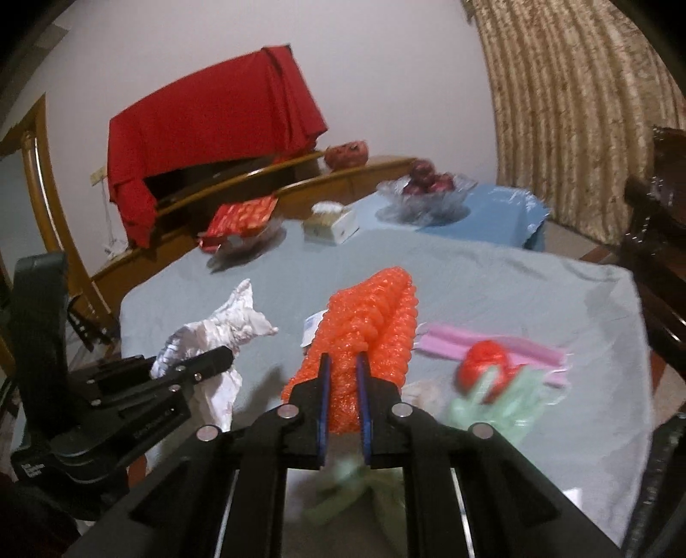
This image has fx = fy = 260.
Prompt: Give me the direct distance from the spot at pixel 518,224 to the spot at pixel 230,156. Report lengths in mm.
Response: 1301 mm

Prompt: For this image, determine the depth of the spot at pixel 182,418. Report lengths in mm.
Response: 104 mm

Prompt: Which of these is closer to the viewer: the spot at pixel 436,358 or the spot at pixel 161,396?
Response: The spot at pixel 161,396

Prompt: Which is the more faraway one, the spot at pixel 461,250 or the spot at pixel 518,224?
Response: The spot at pixel 518,224

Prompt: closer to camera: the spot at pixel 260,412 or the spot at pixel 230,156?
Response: The spot at pixel 260,412

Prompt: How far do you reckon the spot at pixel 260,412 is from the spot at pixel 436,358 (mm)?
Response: 203 mm

